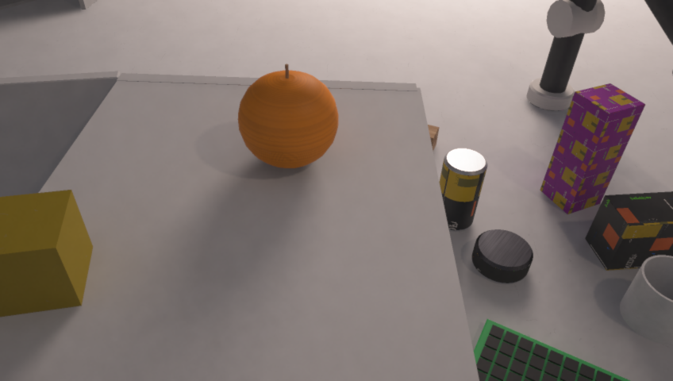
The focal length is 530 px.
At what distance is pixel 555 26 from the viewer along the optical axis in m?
1.076

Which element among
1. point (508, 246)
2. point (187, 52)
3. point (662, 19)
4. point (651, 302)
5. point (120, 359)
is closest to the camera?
point (120, 359)

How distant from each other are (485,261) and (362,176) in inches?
16.90

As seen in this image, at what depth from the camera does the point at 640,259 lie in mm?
799

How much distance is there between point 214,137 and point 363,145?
4.88 inches

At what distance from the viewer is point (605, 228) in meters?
0.802

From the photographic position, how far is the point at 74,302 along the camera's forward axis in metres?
0.306

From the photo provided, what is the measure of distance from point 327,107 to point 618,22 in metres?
1.511

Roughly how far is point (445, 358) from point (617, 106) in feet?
2.146

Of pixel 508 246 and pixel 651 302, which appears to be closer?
pixel 651 302

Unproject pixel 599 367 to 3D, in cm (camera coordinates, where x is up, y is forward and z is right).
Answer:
(-22.1, 66.3, 32.8)

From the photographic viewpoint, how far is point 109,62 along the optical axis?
4.209 feet

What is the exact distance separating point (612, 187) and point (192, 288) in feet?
2.864

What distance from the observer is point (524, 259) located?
77.4 cm

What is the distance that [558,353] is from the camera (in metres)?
0.674

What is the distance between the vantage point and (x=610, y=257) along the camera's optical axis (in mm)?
794

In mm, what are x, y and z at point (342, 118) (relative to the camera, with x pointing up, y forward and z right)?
(64, 472, 5)

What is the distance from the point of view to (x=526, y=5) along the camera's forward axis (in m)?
1.651

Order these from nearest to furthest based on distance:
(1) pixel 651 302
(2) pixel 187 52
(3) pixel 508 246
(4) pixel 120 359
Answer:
1. (4) pixel 120 359
2. (1) pixel 651 302
3. (3) pixel 508 246
4. (2) pixel 187 52

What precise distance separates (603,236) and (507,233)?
0.145 m

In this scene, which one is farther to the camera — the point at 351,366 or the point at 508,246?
the point at 508,246

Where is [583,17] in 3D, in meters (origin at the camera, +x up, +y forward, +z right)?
(0.338, 1.038, 0.483)
